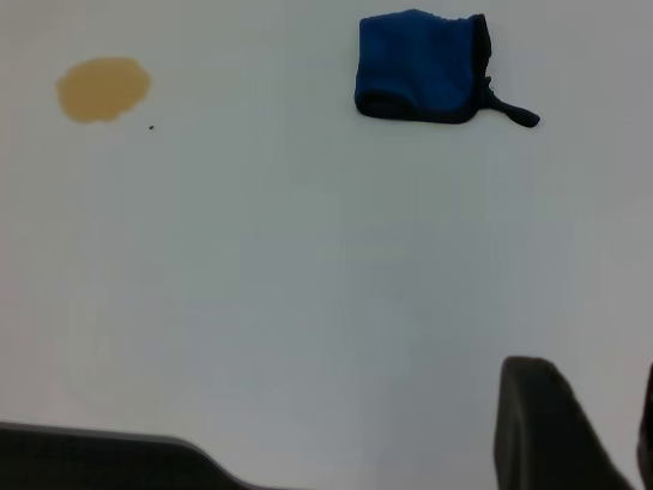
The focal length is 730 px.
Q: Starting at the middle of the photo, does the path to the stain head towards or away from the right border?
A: Away from.
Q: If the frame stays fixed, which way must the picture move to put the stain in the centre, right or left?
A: Right.
